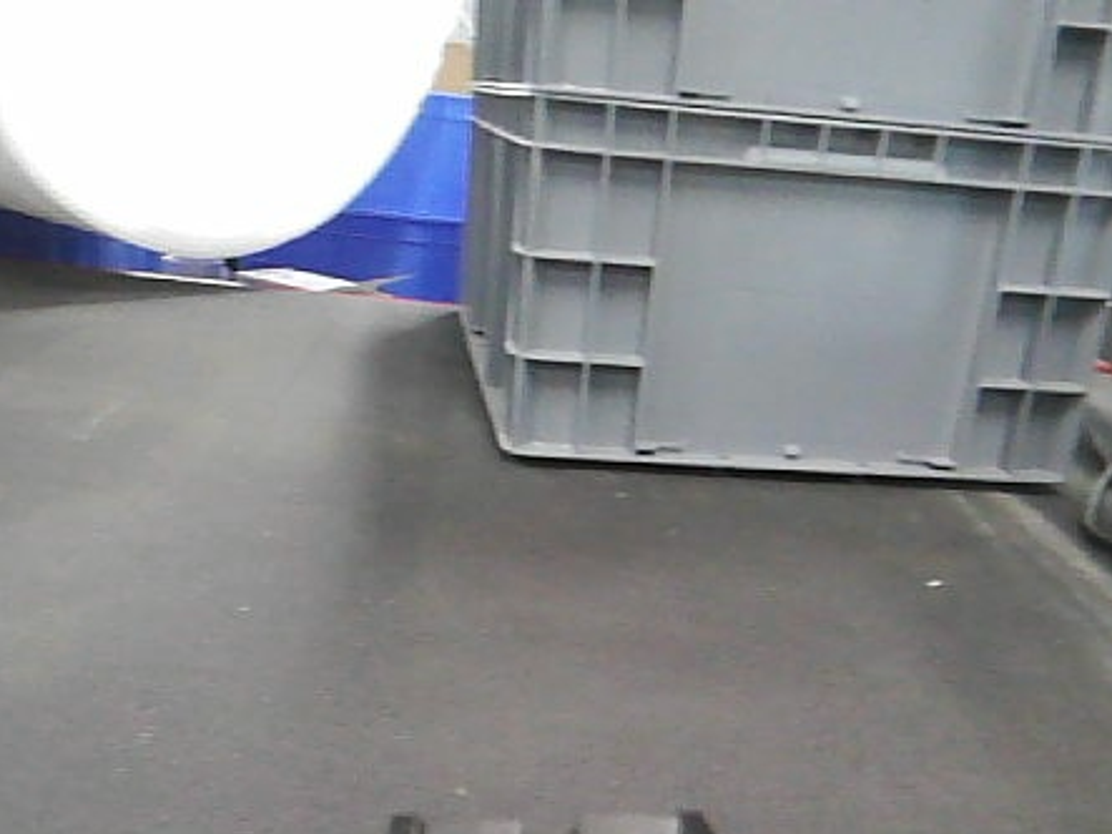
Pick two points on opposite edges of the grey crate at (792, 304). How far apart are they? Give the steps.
True size ≈ 21.9 cm
Edge pixels: (778, 467), (810, 119)
Size in pixels = √((810 - 778)² + (467 - 119)²) = 349 px
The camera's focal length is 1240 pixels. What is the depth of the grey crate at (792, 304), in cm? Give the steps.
Depth = focal length · true size / size in pixels = 1240 · 21.9 / 349 = 77.8 cm
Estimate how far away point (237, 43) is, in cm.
117.3
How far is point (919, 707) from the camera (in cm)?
54.4
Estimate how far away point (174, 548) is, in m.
0.63
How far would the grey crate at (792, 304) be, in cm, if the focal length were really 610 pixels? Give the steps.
Depth = focal length · true size / size in pixels = 610 · 21.9 / 349 = 38.3 cm
